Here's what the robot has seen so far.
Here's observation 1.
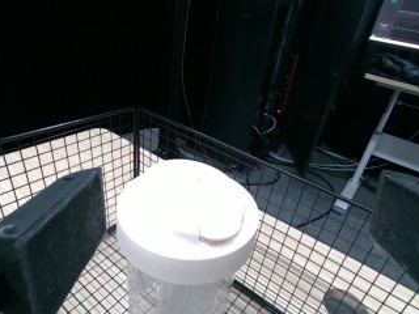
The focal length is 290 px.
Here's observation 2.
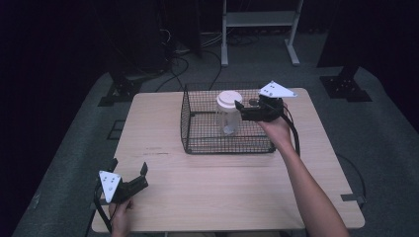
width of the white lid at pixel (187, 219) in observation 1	7.9 centimeters.
